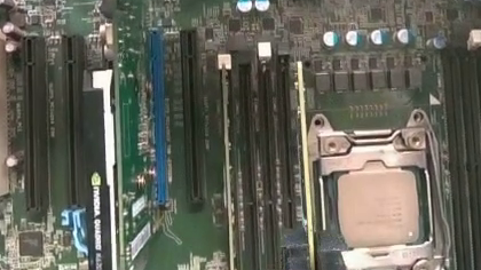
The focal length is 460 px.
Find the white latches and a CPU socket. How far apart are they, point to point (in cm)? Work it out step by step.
White latches: at (225, 62), depth ~ 23.0 cm
CPU socket: at (376, 200), depth ~ 24.2 cm
Gap across the image ~ 10.8 cm
Depth gap = 24.2 - 23.0 = 1.2 cm
Distance = sqrt(gap across the image**2 + depth gap**2) = sqrt(10.8**2 + 1.2**2) = 10.9 cm
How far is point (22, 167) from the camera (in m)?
0.236
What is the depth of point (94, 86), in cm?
17.9
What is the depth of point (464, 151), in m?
0.254
